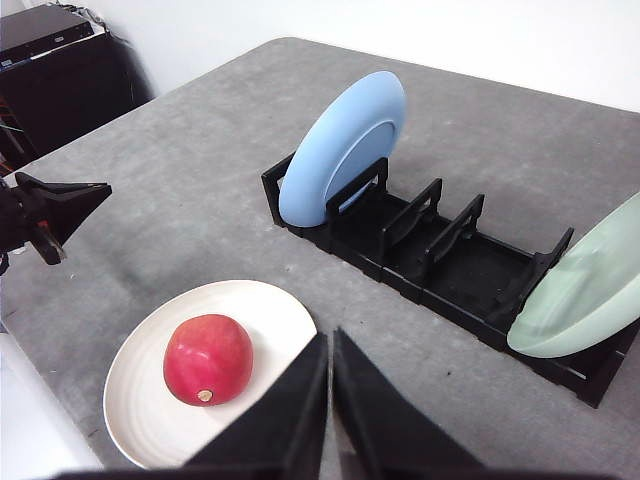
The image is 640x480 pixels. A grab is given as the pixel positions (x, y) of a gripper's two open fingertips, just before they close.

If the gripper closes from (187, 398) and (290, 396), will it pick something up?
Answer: No

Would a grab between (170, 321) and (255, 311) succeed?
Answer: No

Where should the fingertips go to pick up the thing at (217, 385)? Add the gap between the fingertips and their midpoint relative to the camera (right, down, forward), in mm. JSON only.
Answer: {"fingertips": [[171, 400], [240, 320]], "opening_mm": 90, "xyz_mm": [-108, 106, 404]}

